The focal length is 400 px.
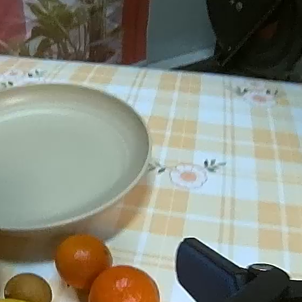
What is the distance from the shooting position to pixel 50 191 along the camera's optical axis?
12.78 inches

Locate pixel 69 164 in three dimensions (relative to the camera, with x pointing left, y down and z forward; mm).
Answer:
(72, 12, 352)

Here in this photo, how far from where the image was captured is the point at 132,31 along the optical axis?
1.086 m

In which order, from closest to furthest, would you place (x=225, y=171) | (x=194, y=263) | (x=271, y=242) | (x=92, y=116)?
(x=194, y=263) < (x=271, y=242) < (x=225, y=171) < (x=92, y=116)

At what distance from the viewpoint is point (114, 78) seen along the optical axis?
0.496 meters

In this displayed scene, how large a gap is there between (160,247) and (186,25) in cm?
143.5

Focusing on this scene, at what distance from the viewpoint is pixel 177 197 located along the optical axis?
0.335 m

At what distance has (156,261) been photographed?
0.928 ft

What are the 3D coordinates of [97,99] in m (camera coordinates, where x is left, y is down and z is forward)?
(0.053, -0.052, 0.401)

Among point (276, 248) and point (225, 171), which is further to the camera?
point (225, 171)

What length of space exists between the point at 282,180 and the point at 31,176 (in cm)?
22.6

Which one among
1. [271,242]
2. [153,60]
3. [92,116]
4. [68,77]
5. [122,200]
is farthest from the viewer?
[153,60]

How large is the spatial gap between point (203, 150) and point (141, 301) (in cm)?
19.8

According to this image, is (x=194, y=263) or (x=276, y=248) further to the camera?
(x=276, y=248)

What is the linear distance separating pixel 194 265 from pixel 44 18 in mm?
860

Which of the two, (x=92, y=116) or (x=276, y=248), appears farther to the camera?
(x=92, y=116)

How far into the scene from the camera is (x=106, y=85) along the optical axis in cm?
47.8

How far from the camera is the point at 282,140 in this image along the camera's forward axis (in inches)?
16.04

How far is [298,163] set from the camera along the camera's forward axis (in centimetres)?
38.0

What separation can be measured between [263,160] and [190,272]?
277 mm

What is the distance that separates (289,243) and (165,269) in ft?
0.340

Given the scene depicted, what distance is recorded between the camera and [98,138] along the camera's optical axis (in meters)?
0.380

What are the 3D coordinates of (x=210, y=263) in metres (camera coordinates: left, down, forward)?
(-0.018, 0.031, 0.111)
